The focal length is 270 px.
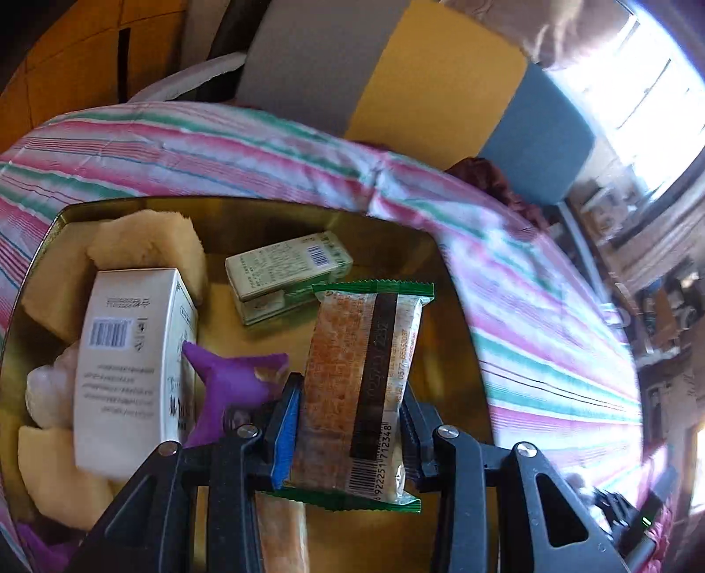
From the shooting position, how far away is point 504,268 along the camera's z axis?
0.963ft

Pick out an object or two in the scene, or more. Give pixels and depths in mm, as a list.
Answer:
- snack packet (361, 379): 99 mm
- gold tin (445, 265): 170 mm

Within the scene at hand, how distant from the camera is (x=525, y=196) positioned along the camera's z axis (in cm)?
69.8

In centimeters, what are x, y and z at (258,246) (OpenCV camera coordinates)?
(-6.0, -4.3, 17.6)

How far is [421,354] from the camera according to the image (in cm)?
18.7

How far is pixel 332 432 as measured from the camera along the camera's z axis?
92mm

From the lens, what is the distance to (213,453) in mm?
63

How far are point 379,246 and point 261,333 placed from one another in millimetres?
99

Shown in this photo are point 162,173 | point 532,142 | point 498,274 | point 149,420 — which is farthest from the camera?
point 532,142

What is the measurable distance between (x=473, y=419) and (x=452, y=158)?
77.7 cm

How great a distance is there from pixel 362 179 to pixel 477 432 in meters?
0.25

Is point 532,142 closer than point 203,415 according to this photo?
No

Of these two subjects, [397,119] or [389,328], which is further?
[397,119]

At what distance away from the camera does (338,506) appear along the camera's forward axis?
3.34 inches

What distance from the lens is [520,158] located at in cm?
61.1

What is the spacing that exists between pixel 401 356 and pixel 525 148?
875mm

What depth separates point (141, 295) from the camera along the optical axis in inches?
3.85

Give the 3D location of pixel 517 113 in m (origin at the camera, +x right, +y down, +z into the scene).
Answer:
(0.499, -0.565, 0.514)
